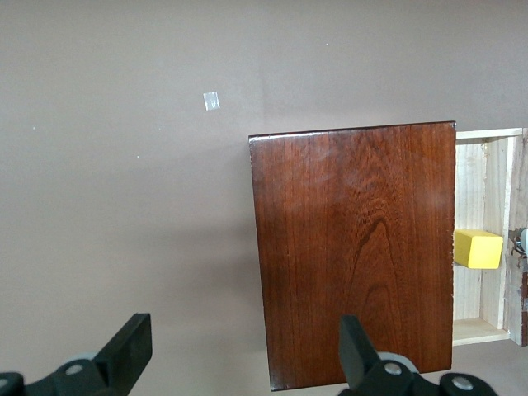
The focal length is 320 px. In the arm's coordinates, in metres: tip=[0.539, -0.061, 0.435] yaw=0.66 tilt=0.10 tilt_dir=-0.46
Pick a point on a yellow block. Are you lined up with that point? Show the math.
Yellow block: pixel (477, 247)
Going straight down, the gripper lands at: (250, 192)
Gap right in the picture ≈ 0.327 m
Gap up in the picture ≈ -0.064 m
Picture right, in the arm's axes = (cos(yaw), sin(yaw)) = (cos(0.66), sin(0.66)) = (0.790, 0.613)
Picture up, in the arm's axes = (-sin(yaw), cos(yaw)) = (-0.613, 0.790)
Move = gap right × picture right + gap up × picture up = 0.327 × (0.790, 0.613) + (-0.064) × (-0.613, 0.790) = (0.298, 0.150) m
Goal = tip + move = (0.539, -0.061) + (0.298, 0.150) = (0.837, 0.089) m
Distance to move = √(0.298² + 0.150²) = 0.334 m
Lined up (within 0.02 m)? 0.334 ≥ 0.02, so no
